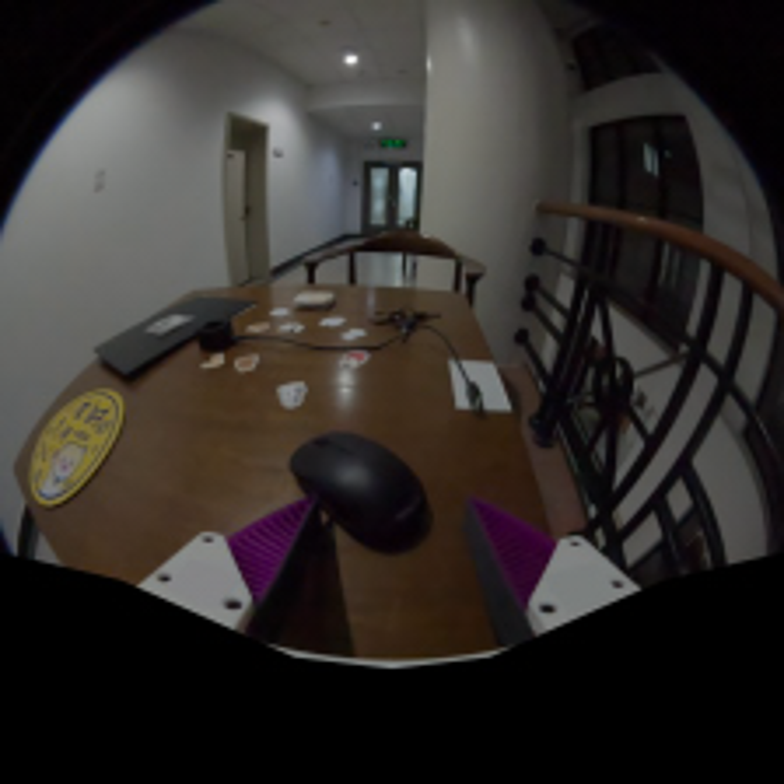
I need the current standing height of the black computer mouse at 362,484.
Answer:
It's 1.8 inches tall.
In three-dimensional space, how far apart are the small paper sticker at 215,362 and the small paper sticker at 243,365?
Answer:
2.0 inches or so.
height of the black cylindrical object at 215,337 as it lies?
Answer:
It's 1.2 inches tall.
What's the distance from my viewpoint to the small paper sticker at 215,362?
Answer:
Close to 14.4 inches.
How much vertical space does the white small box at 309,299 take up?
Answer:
It stands 0.8 inches high.
